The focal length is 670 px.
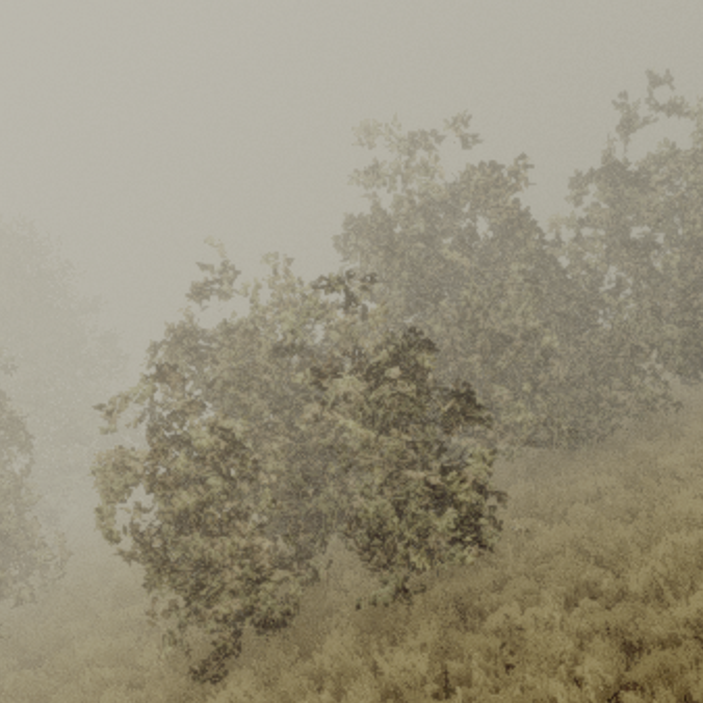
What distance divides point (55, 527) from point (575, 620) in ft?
72.7

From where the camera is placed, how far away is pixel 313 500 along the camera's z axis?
32.9 ft

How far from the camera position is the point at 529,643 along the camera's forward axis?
6.37 metres

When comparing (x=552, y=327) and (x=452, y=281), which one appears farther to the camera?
(x=552, y=327)

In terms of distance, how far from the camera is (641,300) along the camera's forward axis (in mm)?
14866

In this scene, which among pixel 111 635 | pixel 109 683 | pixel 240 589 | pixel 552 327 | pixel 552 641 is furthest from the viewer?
pixel 552 327

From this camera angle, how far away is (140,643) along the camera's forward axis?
1025 centimetres

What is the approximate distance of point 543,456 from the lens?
46.9 feet

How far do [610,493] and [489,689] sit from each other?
5962 millimetres

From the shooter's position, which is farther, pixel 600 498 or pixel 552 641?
pixel 600 498

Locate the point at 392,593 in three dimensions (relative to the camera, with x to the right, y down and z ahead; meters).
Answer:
(0.46, 2.92, 7.75)

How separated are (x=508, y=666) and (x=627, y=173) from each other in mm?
10545

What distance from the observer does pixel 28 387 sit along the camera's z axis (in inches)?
1111

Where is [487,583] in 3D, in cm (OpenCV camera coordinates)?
(171, 299, 838)

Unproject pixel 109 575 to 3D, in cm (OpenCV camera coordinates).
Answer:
(-607, 563, 1580)

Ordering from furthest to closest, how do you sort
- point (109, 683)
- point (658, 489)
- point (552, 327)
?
point (552, 327) → point (658, 489) → point (109, 683)

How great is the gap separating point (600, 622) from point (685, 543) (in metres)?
1.39

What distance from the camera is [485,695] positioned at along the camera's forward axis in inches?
238

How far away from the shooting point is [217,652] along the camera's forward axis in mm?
7577

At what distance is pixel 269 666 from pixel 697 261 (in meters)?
11.8

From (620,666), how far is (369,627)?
313 centimetres

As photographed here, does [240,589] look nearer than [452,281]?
Yes

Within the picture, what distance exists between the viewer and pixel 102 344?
106 feet
